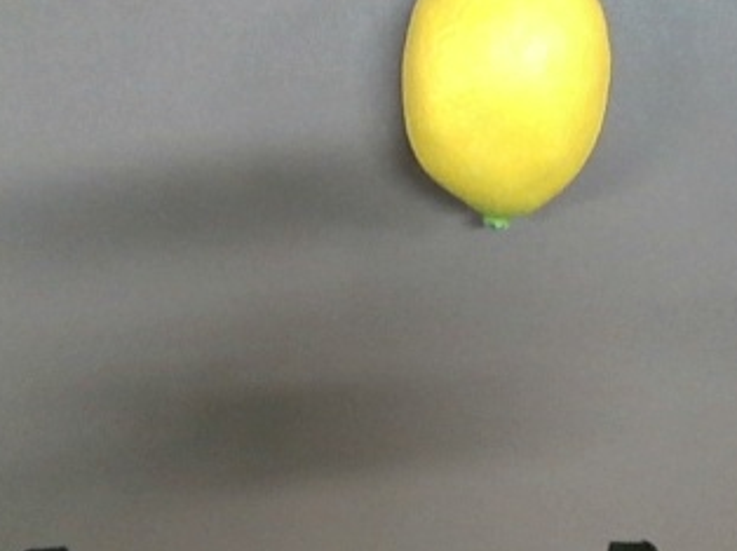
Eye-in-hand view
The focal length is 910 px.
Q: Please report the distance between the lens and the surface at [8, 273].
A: about 33 cm
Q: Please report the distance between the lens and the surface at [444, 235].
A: about 33 cm
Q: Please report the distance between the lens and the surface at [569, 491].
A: about 35 cm
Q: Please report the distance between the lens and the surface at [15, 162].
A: about 32 cm
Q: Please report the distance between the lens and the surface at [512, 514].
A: about 35 cm
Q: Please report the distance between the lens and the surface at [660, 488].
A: about 35 cm
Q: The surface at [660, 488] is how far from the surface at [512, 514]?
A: about 6 cm
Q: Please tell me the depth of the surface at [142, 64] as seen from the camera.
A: about 31 cm
